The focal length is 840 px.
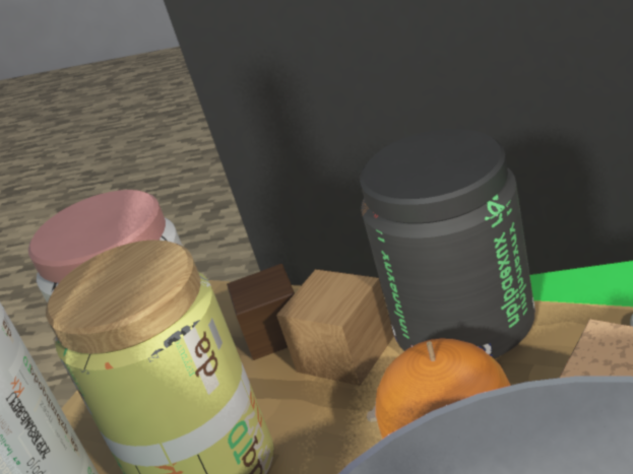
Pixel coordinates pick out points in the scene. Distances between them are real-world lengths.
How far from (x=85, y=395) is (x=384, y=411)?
0.455 ft

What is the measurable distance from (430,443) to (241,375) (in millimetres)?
148

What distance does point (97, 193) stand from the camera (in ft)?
8.717

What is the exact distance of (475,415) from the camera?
0.969 feet

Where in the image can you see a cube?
(336,326)

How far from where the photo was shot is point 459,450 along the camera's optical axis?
11.86 inches

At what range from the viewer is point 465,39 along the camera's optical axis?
810 millimetres

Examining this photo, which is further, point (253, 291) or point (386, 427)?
point (253, 291)

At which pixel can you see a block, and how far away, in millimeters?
[261, 309], 514 millimeters

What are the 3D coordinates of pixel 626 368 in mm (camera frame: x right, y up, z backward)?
(136, -58, -364)

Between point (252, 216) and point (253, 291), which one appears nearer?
point (253, 291)

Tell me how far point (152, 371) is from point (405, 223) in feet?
0.481

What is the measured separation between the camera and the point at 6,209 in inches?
107.36

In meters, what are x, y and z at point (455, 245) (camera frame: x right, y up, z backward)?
(0.071, -0.004, -0.426)

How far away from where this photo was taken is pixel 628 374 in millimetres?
361

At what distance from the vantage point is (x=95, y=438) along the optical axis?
1.668 feet

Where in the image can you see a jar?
(449, 241)

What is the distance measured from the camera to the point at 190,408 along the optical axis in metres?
0.391

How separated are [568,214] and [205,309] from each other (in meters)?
0.610
